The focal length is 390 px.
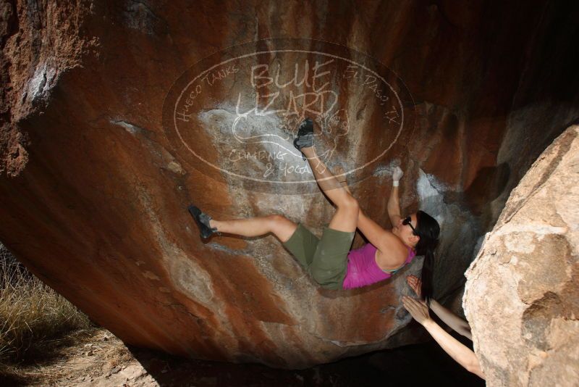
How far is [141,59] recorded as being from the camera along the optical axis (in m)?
1.70

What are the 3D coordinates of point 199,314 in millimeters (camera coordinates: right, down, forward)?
(-656, 883, 2805)

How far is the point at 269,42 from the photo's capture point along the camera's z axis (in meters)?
1.68

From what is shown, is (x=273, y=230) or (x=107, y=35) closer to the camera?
(x=107, y=35)

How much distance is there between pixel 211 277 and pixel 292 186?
89 cm

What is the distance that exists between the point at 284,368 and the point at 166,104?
2511mm

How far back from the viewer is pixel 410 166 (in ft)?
7.07

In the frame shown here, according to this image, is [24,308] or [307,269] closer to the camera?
[307,269]

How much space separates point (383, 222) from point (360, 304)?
0.69 m

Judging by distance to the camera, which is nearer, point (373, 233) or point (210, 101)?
point (210, 101)

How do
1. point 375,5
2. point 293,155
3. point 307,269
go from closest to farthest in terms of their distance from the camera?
1. point 375,5
2. point 293,155
3. point 307,269

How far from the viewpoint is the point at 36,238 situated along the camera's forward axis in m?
2.37

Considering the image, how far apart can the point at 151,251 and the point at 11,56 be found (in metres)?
1.24

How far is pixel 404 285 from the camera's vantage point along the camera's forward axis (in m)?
2.60

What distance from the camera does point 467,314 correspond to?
1430 mm

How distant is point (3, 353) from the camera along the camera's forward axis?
10.4 ft

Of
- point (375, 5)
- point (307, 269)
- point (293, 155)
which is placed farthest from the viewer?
point (307, 269)

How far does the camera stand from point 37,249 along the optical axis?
2.44 meters

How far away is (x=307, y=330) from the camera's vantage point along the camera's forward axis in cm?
281

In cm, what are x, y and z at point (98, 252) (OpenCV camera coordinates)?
(-120, 37, 242)

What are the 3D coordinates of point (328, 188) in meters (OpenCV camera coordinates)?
(0.20, -0.03, 2.03)

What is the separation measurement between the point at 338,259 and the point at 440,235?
73 cm

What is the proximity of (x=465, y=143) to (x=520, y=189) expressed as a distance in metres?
0.70
